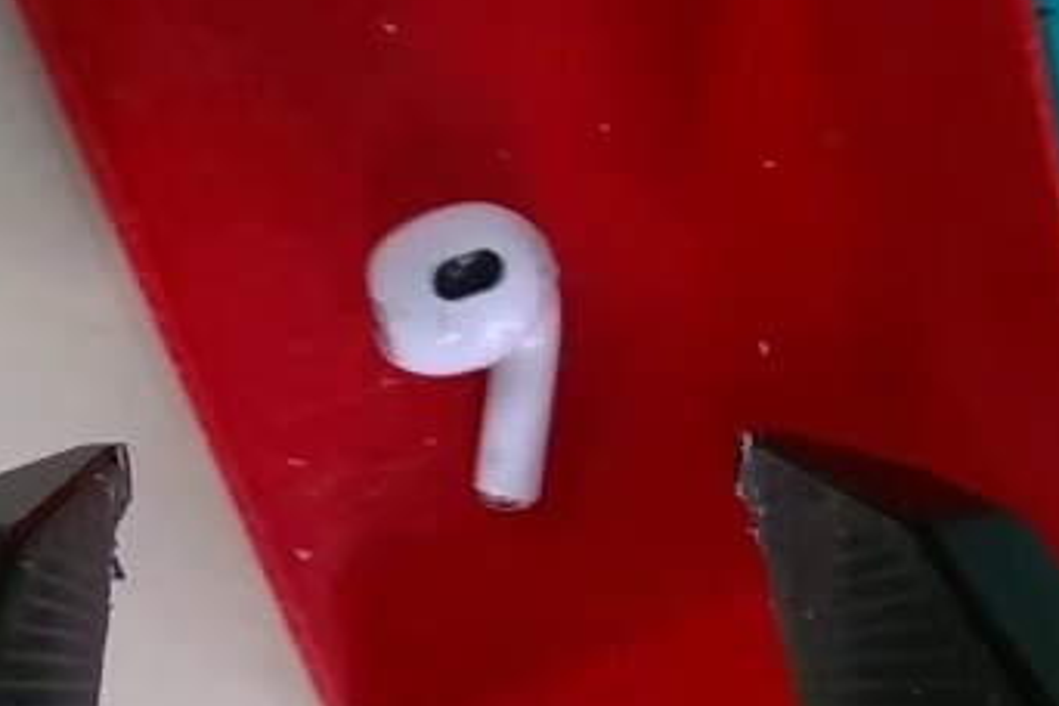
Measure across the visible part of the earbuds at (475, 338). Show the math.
Actual size ≈ 3.8 cm
Edges: (448, 209), (511, 509)
Size in the image = sqrt((511 - 448)^2 + (509 - 209)^2) = 307 px
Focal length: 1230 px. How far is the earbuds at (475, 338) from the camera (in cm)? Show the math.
Distance from the camera = focal length * actual size / size in the image = 1230 * 3.8 / 307 = 15.2 cm
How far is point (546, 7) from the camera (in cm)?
15.1
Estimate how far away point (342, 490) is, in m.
0.155
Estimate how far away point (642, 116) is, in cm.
15.6
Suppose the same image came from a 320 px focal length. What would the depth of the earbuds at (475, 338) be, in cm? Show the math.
Distance from the camera = focal length * actual size / size in the image = 320 * 3.8 / 307 = 4.0 cm
